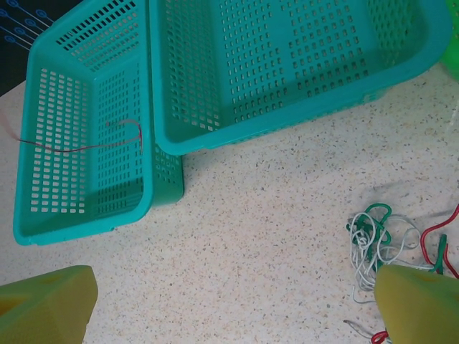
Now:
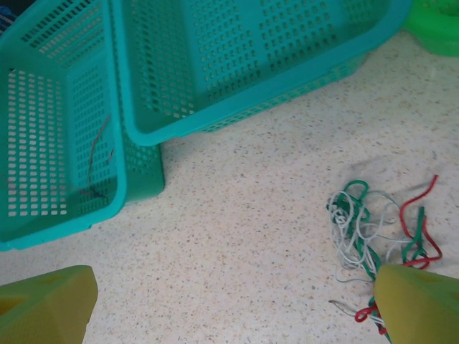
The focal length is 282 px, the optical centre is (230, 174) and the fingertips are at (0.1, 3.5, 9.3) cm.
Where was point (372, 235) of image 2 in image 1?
[391, 259]
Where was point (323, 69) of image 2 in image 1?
[357, 96]
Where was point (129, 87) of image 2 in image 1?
[161, 97]
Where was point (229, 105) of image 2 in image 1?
[261, 123]
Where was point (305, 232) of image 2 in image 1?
[323, 250]
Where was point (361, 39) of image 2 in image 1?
[397, 70]
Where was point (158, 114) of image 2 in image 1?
[186, 124]
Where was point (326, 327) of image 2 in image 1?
out of view
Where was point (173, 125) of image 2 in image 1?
[202, 137]
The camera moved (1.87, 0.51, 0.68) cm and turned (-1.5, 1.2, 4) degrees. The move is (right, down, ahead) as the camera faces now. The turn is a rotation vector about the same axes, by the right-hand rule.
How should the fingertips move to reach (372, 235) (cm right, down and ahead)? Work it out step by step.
Match in image 1: (391, 259)
Lens distortion: small, but the shift is too small to rely on once the turn is undone
Estimated depth ≈ 26.5 cm
Right of the camera = (x - centre x) · depth / focal length = (372 - 230) · 26.5 / 282 = 13.3 cm
Down from the camera = (y - centre y) · depth / focal length = (235 - 174) · 26.5 / 282 = 5.7 cm
Offset = (right, down, depth) - fingertips = (13.3, 5.7, 26.5) - (0.1, 3.5, 9.3) = (13.2, 2.2, 17.2) cm
Between the fingers? no
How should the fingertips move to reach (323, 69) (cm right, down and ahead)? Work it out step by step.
Match in image 1: (357, 96)
Lens distortion: small
With the camera's turn undone = (357, 96) rotated by (1.5, -1.2, -4) degrees = (345, 80)
Disparity in x = 345 - 323 = 22 px
Pixels from centre = 345 - 230 = 115 px
Depth = (focal length · move right - pixels from centre · move ahead) / disparity = (282 · 1.87 - 115 · 0.68) / 22 = (527.34 - 78.2) / 22 = 449.14 / 22 = 20.4 cm
Right of the camera = (x - centre x) · depth / focal length = (323 - 230) · 20.4 / 282 = 6.7 cm
Down from the camera = (y - centre y) · depth / focal length = (69 - 174) · 20.4 / 282 = -7.6 cm
Offset = (right, down, depth) - fingertips = (6.7, -7.6, 20.4) - (0.1, 3.5, 9.3) = (6.6, -11.1, 11.1) cm
Between the fingers? no
